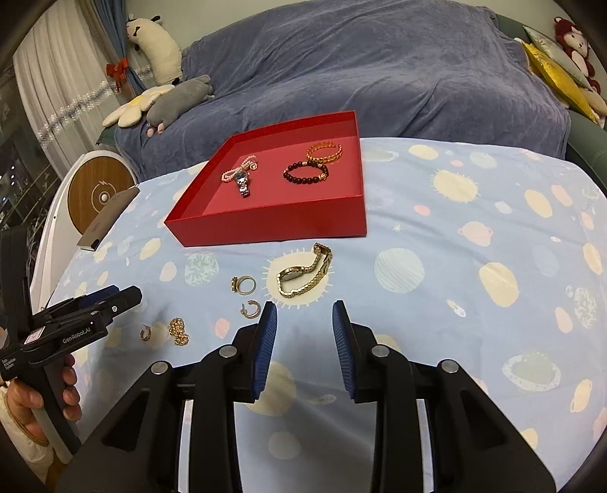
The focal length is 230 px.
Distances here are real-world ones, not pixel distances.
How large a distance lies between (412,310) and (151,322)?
27.4cm

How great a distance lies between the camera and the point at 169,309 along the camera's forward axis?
0.228 meters

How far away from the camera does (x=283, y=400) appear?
147 mm

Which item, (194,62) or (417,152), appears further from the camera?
(194,62)

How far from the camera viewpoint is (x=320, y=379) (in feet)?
0.502

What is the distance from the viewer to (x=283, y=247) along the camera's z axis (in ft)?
0.808

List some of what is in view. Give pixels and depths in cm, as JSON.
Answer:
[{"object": "blue-draped sofa", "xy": [379, 76], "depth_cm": 65.0}, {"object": "gold watch", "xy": [305, 275], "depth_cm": 21.9}]

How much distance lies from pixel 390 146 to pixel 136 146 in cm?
130.6

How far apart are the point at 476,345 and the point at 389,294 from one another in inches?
3.49

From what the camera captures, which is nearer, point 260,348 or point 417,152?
point 260,348

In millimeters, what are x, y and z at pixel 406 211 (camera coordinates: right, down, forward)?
(113, -38, 237)

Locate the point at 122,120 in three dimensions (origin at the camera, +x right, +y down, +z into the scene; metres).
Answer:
(-1.024, -0.713, 0.874)

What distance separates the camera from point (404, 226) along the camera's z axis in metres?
0.225

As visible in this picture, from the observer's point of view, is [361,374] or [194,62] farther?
[194,62]

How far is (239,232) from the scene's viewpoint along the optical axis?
9.80 inches

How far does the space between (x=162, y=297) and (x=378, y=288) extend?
241 millimetres

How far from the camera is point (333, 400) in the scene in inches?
5.51

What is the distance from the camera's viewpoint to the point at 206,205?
1.114 ft
